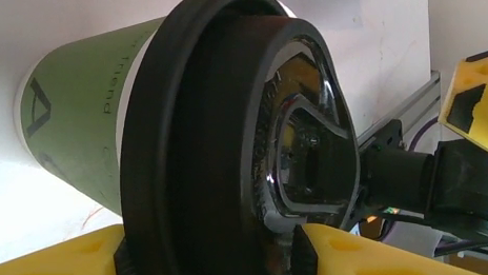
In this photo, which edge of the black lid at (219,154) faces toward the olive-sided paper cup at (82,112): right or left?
Left.
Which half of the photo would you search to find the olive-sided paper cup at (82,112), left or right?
Left.
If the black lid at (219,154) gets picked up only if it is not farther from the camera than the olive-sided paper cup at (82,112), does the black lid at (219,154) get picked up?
Yes.
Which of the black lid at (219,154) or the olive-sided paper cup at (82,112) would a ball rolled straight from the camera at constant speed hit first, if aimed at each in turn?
The black lid.
